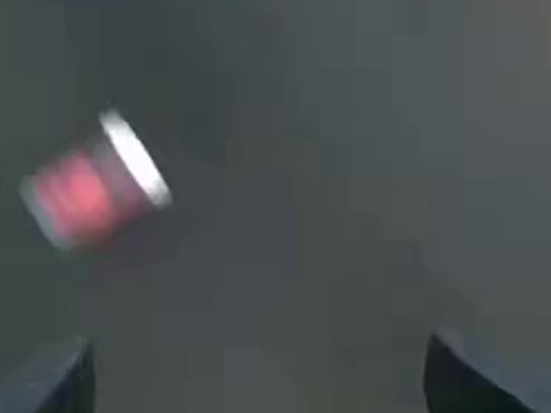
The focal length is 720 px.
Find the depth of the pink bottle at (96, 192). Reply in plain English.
The depth at the pink bottle at (96, 192) is 13.9 in.
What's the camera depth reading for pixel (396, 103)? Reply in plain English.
Seen from the camera, pixel (396, 103) lies at a depth of 14.1 in.
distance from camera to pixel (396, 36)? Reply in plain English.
From where the picture was taken, pixel (396, 36) is about 14.3 in away.
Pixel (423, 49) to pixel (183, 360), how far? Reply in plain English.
The distance of pixel (423, 49) from pixel (183, 360) is about 7.5 in.
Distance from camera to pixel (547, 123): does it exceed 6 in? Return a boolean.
true
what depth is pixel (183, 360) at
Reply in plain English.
The distance between the lens and pixel (183, 360) is 13.9 in.
